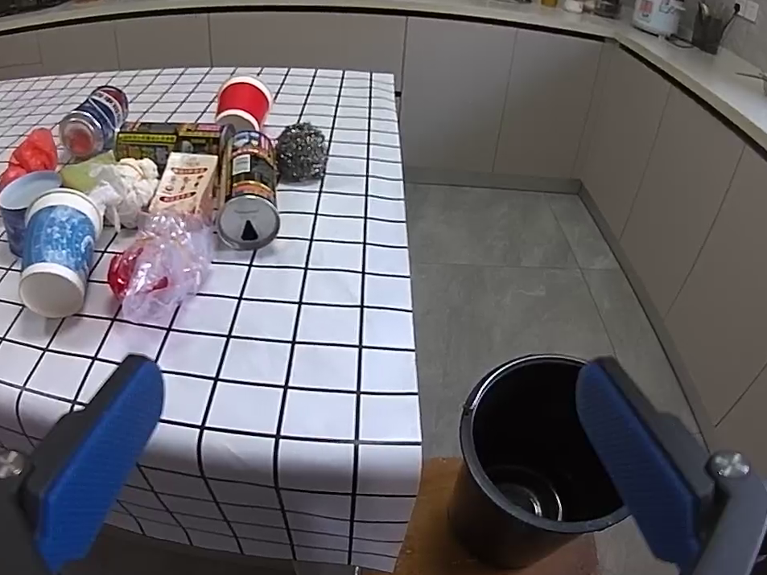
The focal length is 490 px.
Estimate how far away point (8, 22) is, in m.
1.73
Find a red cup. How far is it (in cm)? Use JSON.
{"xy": [243, 101], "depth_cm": 54.1}
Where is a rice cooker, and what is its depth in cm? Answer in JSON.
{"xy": [657, 5], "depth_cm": 168.5}
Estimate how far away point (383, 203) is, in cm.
46.1
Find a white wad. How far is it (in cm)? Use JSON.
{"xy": [130, 186], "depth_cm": 40.0}
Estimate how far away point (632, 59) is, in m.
1.59
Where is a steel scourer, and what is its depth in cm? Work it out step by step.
Pixel: (301, 151)
Edge pixels: (302, 121), (302, 182)
Span in the image = 182 - 121 = 61 px
True span ≈ 6.3 cm
Depth = focal length · true span / span in the image = 490 · 6.3 / 61 = 50.6 cm
